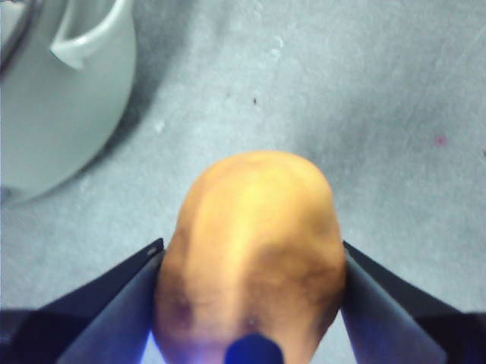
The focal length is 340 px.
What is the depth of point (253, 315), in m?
0.08
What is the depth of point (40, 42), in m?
0.18
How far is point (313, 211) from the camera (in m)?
0.10
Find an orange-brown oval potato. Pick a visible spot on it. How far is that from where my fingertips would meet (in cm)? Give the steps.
Where the fingertips would meet: pixel (248, 246), depth ~ 13.4 cm
Orange-brown oval potato: pixel (254, 263), depth ~ 8.7 cm
Forward = object depth - fingertip depth = 8.7 - 13.4 = -4.7 cm
Right of the fingertips ~ 0.1 cm
Down from the fingertips ~ -0.5 cm
Distance = sqrt(forward**2 + right**2 + down**2) = sqrt((-4.7)**2 + 0.1**2 + (-0.5)**2) = 4.7 cm
